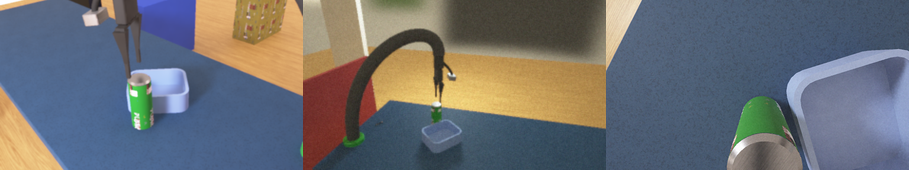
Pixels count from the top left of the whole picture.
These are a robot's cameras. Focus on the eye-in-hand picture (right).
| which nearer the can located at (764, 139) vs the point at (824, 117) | can located at (764, 139) |
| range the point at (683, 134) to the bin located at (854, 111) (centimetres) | 23 |
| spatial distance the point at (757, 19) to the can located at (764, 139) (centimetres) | 17 |
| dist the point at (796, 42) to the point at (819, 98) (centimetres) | 8 |
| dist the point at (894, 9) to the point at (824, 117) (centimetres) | 16 |
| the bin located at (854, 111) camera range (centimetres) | 26 |
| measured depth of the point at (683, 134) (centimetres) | 27 |
